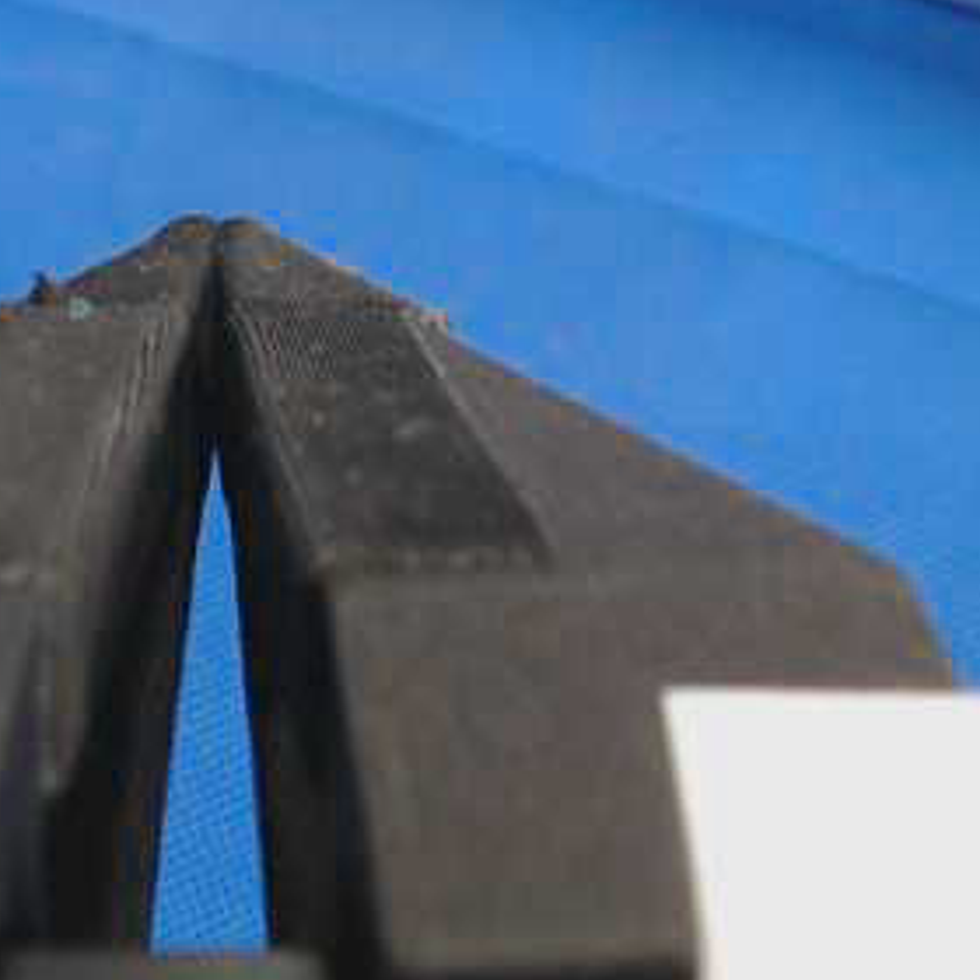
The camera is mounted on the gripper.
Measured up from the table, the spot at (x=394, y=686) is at 169 mm.
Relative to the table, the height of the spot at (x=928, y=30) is 0 mm.
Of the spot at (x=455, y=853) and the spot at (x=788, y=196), the spot at (x=455, y=853) is higher.
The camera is 223 mm above the table.
